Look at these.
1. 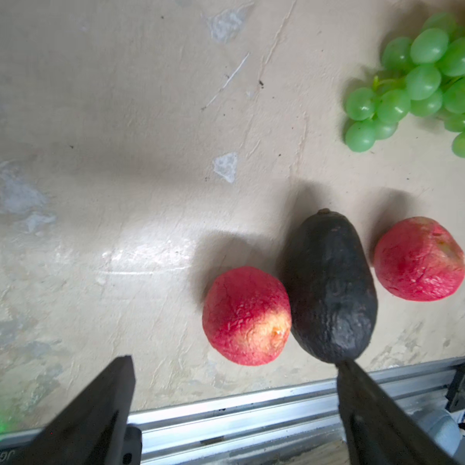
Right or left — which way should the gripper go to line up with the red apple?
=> right
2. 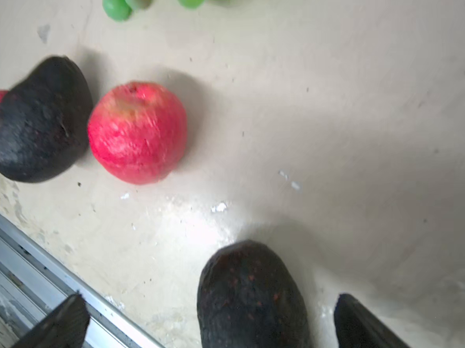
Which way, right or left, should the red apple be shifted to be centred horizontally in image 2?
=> right
